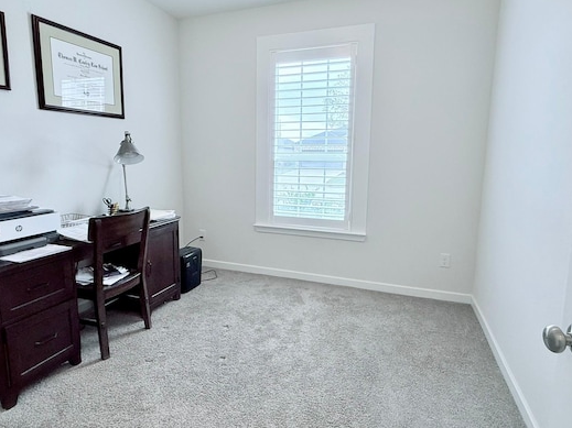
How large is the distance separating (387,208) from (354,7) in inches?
67.1

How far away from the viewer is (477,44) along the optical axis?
2.51 m

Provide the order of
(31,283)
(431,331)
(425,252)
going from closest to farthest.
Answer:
(31,283) → (431,331) → (425,252)

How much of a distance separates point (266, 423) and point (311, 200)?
191 cm

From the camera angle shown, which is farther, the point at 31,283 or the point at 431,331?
the point at 431,331

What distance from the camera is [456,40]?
2.54 m

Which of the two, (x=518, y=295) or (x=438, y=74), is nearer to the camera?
(x=518, y=295)

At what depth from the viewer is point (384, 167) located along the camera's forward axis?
288 cm

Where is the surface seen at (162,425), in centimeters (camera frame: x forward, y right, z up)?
(155, -56, -95)

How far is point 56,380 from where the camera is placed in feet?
5.97

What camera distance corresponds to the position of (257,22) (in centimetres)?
302

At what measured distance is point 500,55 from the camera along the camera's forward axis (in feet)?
7.66

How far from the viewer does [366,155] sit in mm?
2888

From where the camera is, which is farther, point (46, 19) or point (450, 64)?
point (450, 64)

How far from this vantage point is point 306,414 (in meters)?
1.64

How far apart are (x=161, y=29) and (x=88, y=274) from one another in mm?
2344

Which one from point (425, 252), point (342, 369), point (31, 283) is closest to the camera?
point (31, 283)

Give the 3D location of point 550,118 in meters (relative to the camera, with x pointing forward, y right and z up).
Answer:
(1.49, 1.15, 0.42)

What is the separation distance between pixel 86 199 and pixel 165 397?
161 cm

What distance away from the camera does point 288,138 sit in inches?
121

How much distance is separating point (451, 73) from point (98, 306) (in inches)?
116

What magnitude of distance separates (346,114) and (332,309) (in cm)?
162

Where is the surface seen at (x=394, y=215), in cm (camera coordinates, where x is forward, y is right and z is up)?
(292, 92, 0)
